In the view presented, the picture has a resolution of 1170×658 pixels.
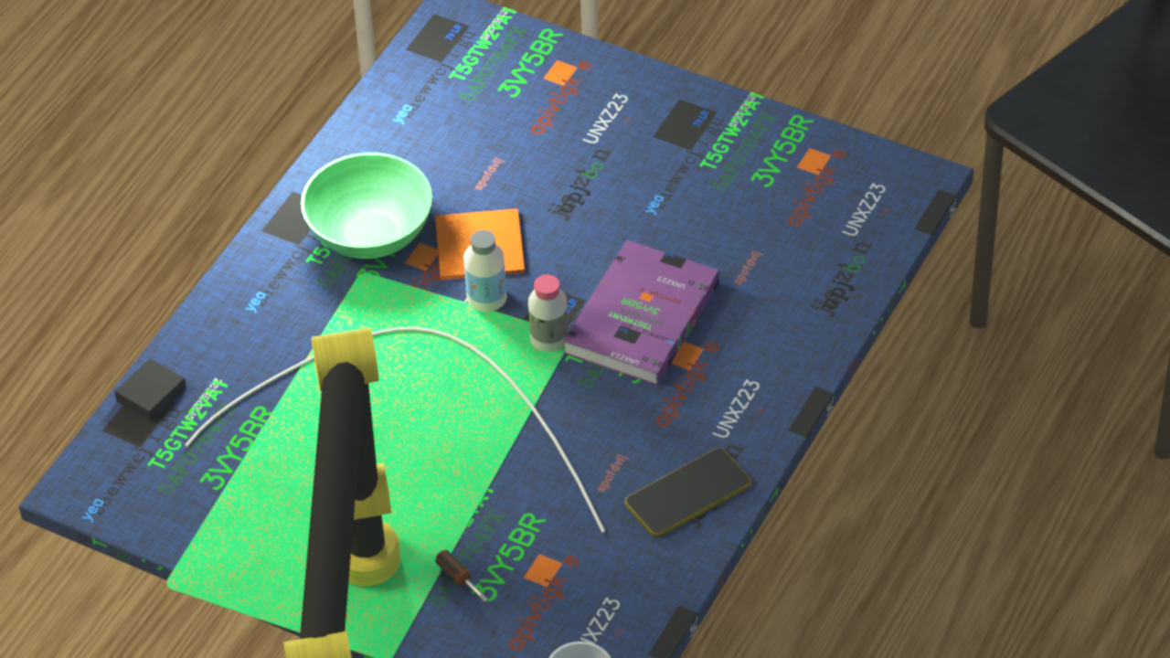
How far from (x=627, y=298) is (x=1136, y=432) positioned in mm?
1372

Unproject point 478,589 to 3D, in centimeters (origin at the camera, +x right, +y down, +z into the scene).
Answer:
(-12.1, 29.8, 384.5)

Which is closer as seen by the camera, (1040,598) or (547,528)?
(547,528)

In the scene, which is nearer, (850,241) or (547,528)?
(547,528)

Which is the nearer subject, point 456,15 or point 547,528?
point 547,528

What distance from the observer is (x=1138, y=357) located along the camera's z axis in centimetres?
531.9

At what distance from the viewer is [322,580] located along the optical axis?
11.142 ft

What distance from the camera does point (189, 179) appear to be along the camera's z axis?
18.477ft

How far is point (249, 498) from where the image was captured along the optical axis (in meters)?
3.958

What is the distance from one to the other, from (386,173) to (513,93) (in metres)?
0.239

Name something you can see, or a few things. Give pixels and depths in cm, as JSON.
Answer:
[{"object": "tile", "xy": [462, 231], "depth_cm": 422.7}, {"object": "screwdriver", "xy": [456, 570], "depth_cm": 385.3}]

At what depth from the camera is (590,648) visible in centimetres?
370.3

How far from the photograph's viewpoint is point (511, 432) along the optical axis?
13.172 ft

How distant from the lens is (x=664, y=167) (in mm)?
4302

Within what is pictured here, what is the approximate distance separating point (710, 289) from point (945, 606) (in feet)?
3.453

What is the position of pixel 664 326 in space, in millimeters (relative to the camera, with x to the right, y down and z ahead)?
(97, -3, 4090)

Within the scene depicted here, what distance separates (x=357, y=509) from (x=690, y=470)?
0.423 metres

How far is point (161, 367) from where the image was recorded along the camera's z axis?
160.27 inches
